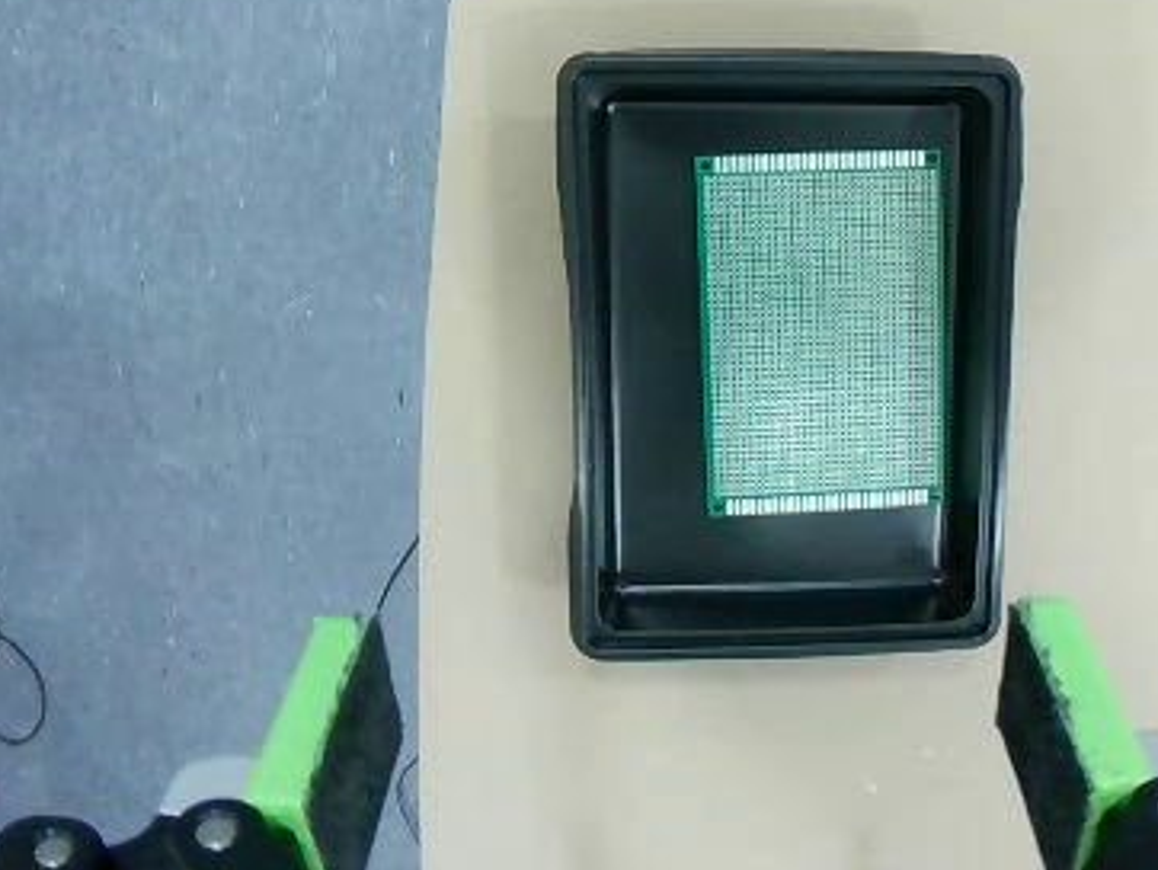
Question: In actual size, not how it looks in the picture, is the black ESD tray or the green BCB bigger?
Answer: black ESD tray

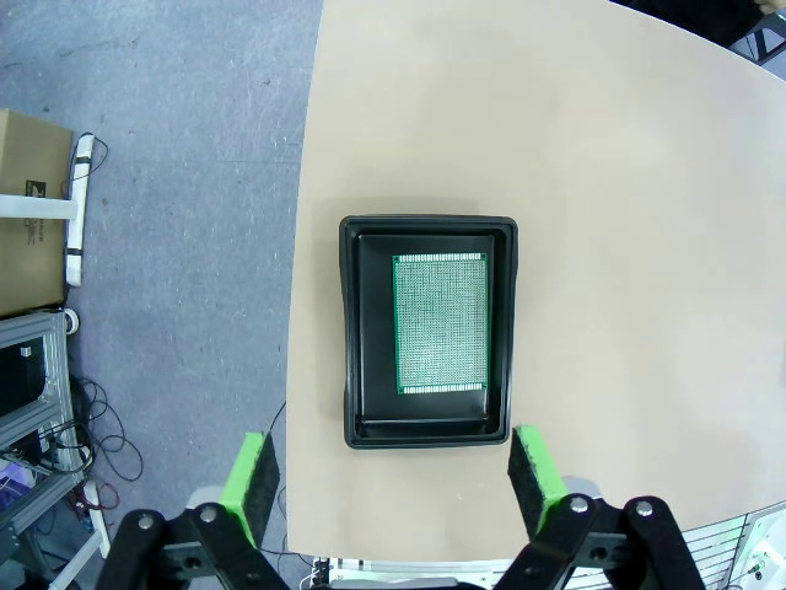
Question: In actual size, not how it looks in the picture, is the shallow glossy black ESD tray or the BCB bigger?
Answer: shallow glossy black ESD tray

